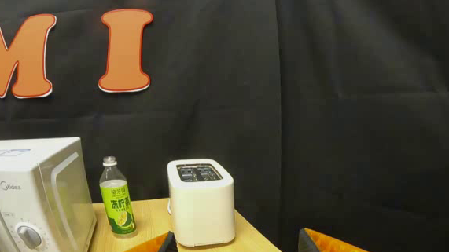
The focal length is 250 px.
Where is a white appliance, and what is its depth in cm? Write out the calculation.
Location: (201, 183)
Endpoints: (169, 204), (233, 200)
Apparent span = sqrt((233 - 169)**2 + (204 - 200)**2) = 64 px
Physical span ~ 11.8 cm
Depth = focal length * physical span / apparent span = 250 * 11.8 / 64 = 46.1 cm
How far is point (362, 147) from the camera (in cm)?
65.7
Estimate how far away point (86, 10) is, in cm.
63.2
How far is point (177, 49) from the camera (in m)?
0.760
